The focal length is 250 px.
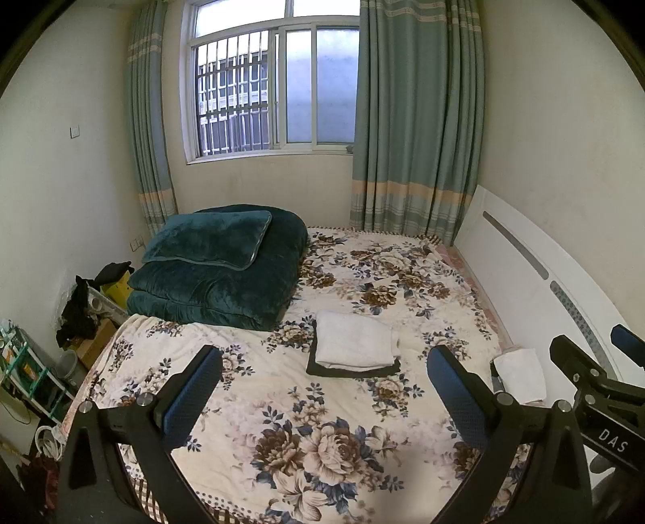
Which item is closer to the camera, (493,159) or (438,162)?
(493,159)

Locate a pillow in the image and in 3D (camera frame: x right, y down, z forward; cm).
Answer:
(209, 238), at (-51.9, -13.3, 101.7)

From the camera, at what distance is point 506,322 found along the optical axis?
900 millimetres

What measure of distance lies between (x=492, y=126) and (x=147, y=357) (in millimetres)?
2135

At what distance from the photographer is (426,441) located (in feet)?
1.800

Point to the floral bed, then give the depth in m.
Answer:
(306, 435), 0.568 m

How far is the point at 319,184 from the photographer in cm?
158.7

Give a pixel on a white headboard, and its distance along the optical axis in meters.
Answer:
(535,290), 0.752 meters

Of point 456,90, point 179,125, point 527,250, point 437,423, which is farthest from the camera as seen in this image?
point 179,125

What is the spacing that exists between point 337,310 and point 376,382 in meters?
0.351

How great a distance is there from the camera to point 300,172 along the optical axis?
1550 millimetres

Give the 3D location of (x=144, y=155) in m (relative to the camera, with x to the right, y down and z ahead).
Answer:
(-1.294, -0.797, 1.276)

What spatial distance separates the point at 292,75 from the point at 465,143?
1.235 meters

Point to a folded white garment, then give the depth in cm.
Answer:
(352, 343), 76.4 cm

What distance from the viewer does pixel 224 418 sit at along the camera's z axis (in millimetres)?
594

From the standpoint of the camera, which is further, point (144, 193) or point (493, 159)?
point (144, 193)

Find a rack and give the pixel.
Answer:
[28,375]

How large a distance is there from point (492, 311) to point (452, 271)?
1.050ft

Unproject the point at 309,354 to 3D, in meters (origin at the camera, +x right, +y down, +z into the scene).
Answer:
(-0.058, 0.296, 0.809)

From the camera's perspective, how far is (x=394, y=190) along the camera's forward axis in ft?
5.050

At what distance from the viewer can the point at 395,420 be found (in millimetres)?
615

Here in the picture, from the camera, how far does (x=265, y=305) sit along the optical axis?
0.868 meters

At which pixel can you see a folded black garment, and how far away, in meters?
(336, 373), 0.745 meters
